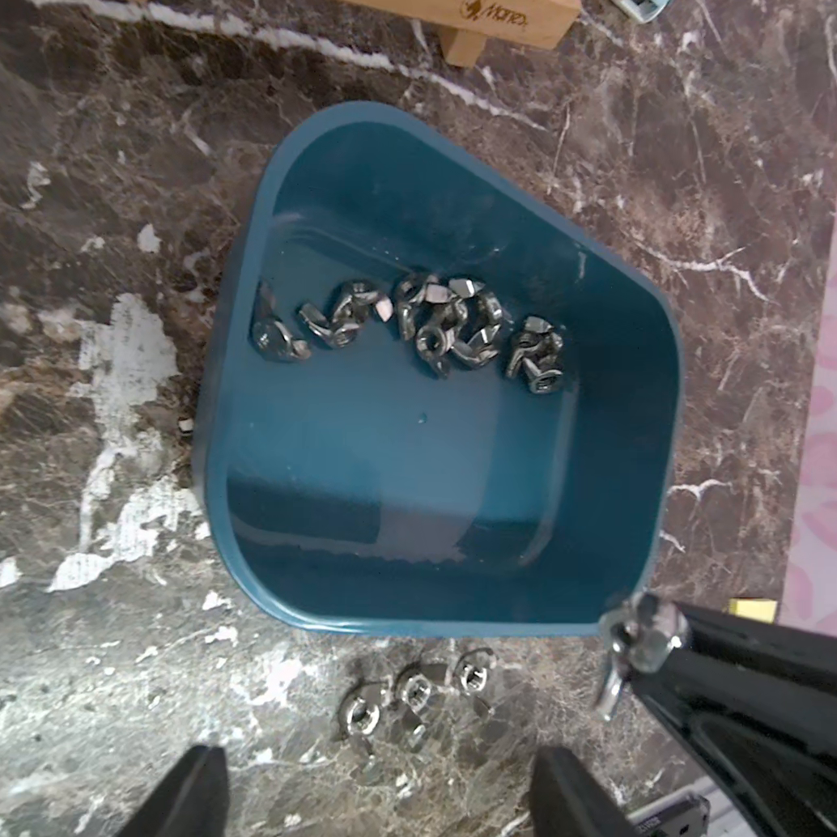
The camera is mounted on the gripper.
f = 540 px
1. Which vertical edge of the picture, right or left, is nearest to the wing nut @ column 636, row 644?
Right
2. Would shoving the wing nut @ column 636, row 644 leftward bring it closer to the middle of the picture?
Yes
